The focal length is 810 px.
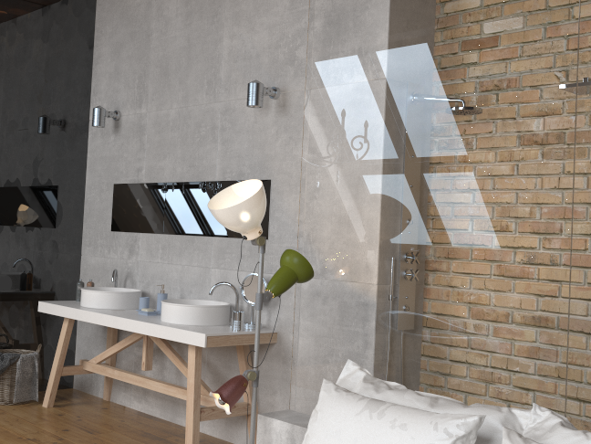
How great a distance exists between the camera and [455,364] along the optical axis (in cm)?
331

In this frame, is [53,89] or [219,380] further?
[53,89]

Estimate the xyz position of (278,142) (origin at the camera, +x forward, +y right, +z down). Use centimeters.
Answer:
(505, -11, -50)

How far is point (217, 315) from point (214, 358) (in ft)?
1.67

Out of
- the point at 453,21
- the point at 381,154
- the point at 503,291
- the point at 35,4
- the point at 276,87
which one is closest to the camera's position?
the point at 503,291

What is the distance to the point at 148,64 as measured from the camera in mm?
6130

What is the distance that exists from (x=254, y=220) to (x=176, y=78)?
2.69 m

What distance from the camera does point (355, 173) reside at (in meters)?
3.75

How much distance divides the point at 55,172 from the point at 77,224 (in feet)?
1.55

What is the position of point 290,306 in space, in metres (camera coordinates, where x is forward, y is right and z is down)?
(4.90, -0.03, 0.51)

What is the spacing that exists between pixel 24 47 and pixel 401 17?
12.4ft

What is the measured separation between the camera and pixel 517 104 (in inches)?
125

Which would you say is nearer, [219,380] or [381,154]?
[381,154]

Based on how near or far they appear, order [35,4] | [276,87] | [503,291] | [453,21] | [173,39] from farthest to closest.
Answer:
[35,4], [173,39], [276,87], [453,21], [503,291]

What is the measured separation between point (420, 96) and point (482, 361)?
3.73ft

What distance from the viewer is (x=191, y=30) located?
5.76 meters

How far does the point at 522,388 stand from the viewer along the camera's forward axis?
122 inches

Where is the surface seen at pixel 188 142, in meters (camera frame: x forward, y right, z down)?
(5.71, -0.76, -0.57)

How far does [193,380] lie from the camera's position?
15.6 ft

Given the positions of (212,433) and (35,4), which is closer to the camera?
(212,433)

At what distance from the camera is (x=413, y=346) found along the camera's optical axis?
3466 millimetres

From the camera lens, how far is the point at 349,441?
291 cm

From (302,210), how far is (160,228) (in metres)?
2.17
